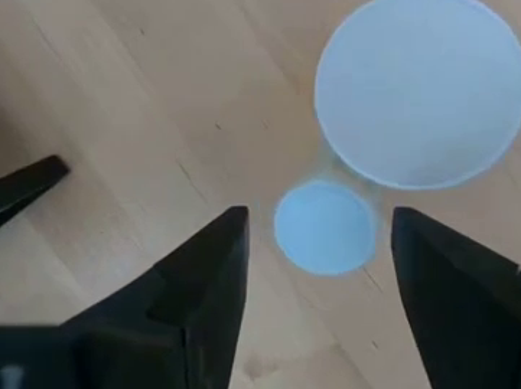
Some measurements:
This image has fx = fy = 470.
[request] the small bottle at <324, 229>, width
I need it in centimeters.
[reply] It measures about 2.6 cm.
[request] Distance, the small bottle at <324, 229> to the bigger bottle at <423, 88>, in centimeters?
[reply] I'd say 4.3 cm.
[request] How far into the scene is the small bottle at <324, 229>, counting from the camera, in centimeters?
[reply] 11.9 cm.
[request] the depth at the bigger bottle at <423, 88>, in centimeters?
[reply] I'd say 10.1 cm.
